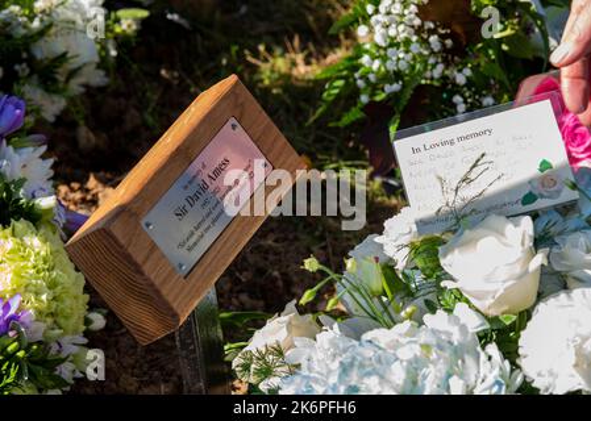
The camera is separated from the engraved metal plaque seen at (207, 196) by 39.6 inches.
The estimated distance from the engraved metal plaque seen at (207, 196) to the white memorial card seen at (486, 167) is 7.5 inches.
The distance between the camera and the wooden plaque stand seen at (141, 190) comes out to 38.0 inches.
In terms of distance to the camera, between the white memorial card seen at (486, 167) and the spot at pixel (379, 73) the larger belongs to the spot at pixel (379, 73).
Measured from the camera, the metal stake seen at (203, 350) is 42.0 inches away.
